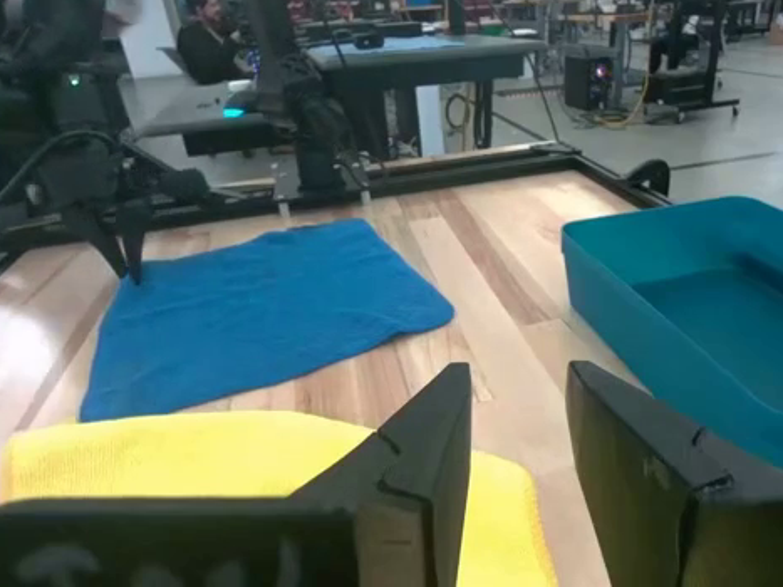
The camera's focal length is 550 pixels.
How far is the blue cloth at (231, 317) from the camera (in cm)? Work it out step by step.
Real size: about 27.6 cm
Opposite edges: (96, 353), (410, 270)
Size in pixels = sqrt((410 - 96)^2 + (353 - 270)^2) = 325 px
Depth = focal length * real size / size in pixels = 550 * 27.6 / 325 = 46.7 cm
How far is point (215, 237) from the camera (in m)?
0.66
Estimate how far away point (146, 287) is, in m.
0.54
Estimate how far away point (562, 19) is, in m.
4.93
